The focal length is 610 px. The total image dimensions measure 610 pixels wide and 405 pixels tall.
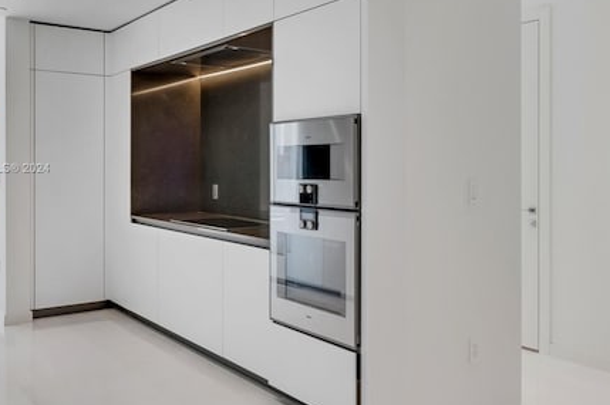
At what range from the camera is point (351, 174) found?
2927 mm

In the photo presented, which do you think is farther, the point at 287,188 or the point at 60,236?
the point at 60,236

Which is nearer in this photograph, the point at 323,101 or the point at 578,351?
the point at 323,101

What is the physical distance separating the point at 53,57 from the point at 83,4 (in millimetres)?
889

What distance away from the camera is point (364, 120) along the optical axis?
2.88 meters

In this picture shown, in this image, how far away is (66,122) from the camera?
5585 millimetres

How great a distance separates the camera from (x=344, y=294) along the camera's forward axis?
302 cm

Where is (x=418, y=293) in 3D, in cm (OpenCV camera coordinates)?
(51, 40, 274)

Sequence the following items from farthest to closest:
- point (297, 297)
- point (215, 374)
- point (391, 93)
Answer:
point (215, 374)
point (297, 297)
point (391, 93)

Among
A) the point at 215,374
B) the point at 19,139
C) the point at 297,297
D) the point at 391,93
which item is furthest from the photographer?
the point at 19,139

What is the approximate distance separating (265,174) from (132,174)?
52.2 inches

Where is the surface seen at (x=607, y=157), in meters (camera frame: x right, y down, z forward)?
(2.00, -0.30, 4.00)

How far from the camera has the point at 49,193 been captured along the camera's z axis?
5.52 m

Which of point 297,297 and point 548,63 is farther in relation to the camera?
point 548,63

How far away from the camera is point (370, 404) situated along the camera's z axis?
9.47 feet

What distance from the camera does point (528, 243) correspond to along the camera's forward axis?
14.7 ft

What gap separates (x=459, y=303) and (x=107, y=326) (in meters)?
3.40

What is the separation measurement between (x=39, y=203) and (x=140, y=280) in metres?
1.17

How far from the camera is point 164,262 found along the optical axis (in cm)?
485

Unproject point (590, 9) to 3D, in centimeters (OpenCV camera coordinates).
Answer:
(193, -130, 402)

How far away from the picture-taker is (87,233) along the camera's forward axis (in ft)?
18.8

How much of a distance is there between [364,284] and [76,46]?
4.00 m

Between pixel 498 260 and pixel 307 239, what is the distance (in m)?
0.98
